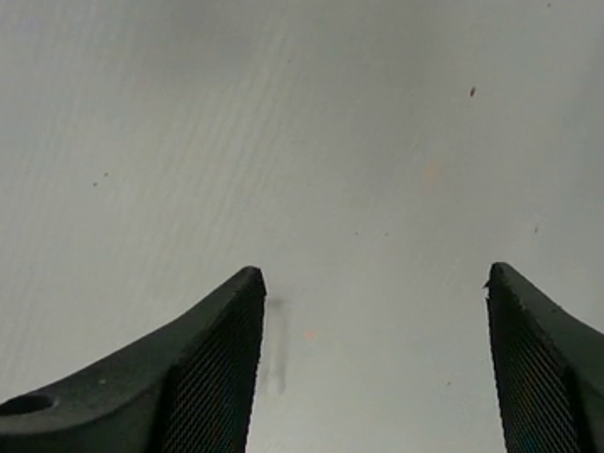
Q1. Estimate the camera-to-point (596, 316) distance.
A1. Looks like 0.346 m.

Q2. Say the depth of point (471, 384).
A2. Around 0.337 m.

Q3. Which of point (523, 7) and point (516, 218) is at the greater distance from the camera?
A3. Point (516, 218) is deeper.

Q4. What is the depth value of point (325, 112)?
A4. I'd estimate 0.249 m.

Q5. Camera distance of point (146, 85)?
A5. Somewhere near 0.226 m.

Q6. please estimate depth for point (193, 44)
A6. 0.224 m, roughly.

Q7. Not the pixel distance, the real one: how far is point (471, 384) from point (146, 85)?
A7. About 0.219 m, straight-line.

